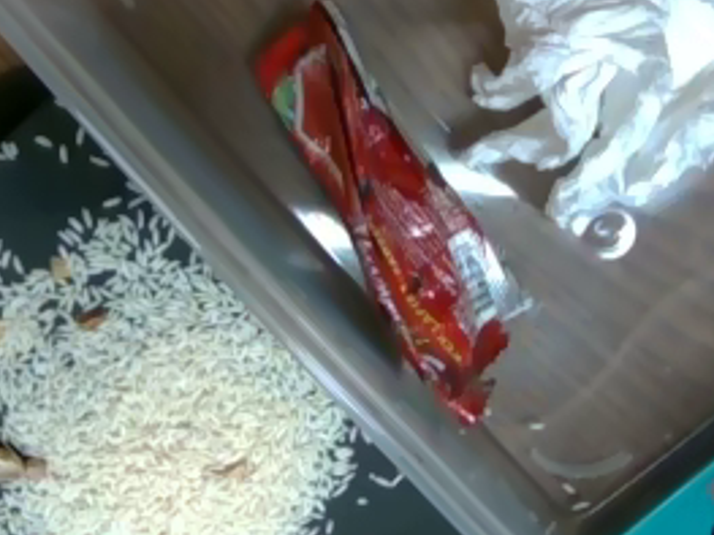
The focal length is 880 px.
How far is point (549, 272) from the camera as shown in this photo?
321mm

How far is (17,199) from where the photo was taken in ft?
0.94

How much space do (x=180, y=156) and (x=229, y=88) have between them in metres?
0.06

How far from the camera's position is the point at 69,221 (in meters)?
0.29

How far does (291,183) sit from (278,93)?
33mm

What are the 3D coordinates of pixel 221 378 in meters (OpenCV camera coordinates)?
(-0.048, 0.039, 0.311)

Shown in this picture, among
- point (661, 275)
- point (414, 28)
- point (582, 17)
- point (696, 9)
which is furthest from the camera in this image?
point (661, 275)

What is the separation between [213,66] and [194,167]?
0.05 m

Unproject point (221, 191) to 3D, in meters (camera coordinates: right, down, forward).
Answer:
(-0.042, -0.023, 0.267)

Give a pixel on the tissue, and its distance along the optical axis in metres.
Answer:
(642, 69), 0.250 metres

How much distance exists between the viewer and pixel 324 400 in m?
0.32

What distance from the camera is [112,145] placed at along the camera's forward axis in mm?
192

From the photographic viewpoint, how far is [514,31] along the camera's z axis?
244 millimetres

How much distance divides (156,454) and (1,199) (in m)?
0.10

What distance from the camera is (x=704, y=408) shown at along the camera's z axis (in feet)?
1.13

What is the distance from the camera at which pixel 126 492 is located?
317 mm

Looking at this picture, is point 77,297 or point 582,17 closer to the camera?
point 582,17

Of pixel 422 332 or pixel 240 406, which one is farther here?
pixel 240 406
